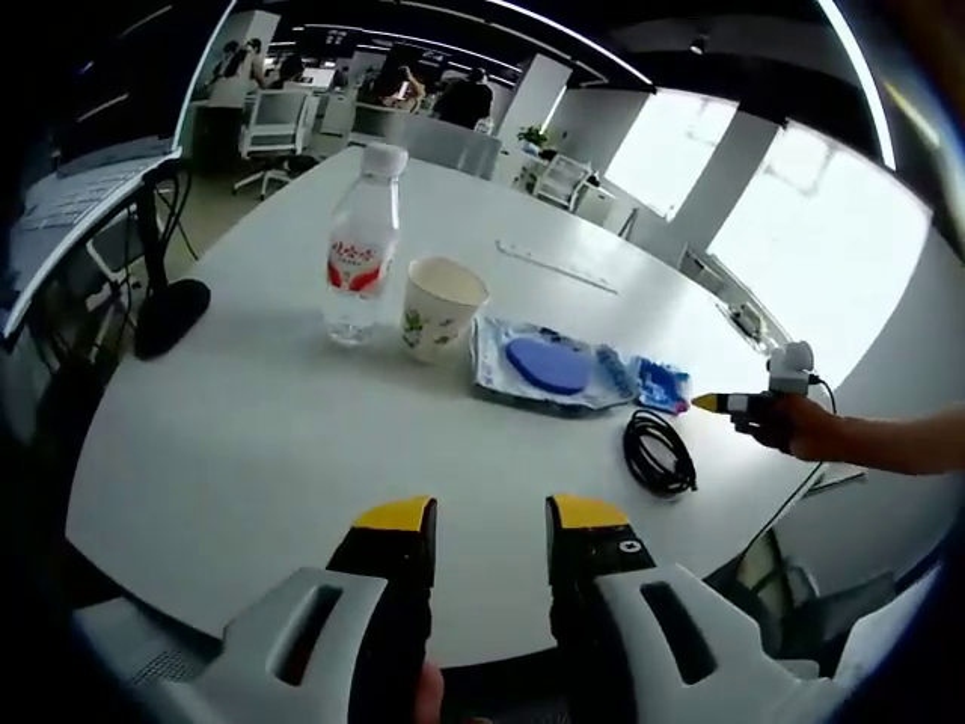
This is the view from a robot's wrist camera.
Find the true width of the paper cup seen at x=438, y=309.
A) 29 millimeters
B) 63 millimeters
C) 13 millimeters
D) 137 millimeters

B

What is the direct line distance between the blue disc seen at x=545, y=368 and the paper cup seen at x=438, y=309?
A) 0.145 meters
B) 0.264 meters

A

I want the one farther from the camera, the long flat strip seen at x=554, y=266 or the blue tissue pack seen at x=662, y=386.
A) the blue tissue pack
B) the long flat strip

B

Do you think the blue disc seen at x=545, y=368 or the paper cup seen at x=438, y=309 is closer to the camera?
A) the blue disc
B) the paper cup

B

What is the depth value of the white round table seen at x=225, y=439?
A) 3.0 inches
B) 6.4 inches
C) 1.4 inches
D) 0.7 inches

B

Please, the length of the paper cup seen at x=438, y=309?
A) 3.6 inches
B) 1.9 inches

A

